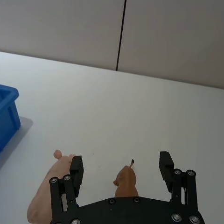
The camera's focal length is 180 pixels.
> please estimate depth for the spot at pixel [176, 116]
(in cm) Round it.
39 cm
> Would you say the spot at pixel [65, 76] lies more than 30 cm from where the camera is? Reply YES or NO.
YES
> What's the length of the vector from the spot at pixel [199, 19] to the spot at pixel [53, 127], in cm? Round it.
39 cm
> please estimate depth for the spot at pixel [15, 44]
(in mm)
523 mm
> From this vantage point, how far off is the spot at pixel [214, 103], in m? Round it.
0.44 m
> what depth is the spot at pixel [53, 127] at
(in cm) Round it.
34 cm
